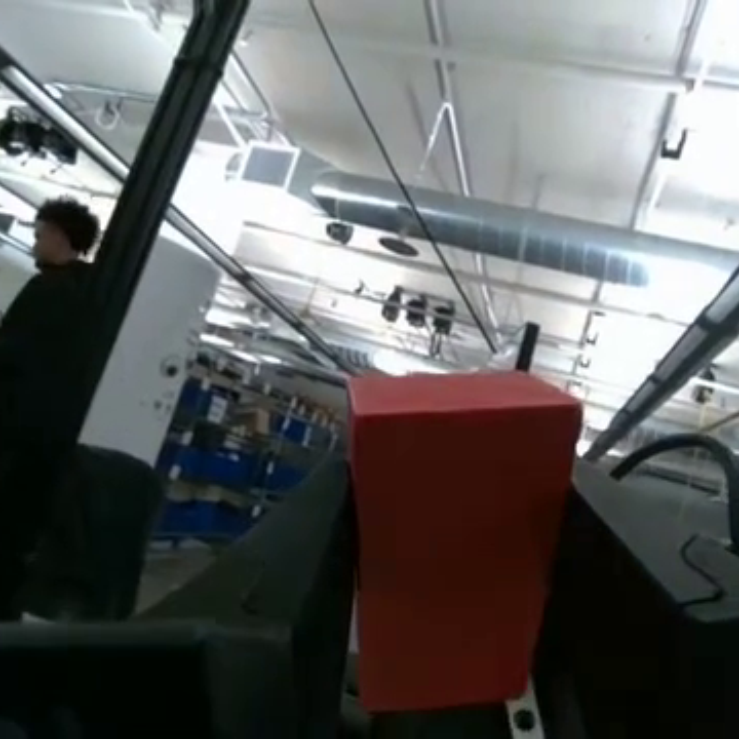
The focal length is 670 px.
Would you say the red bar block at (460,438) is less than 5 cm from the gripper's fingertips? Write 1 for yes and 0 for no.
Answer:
1
